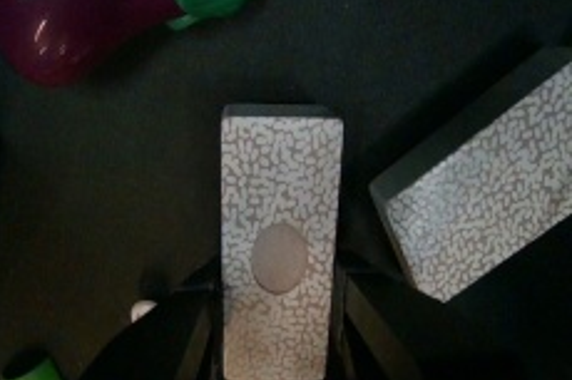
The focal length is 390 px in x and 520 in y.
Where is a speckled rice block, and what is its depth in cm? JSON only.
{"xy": [274, 242], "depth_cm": 12.3}
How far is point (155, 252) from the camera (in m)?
0.16
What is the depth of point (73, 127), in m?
0.15
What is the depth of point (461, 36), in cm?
13.4
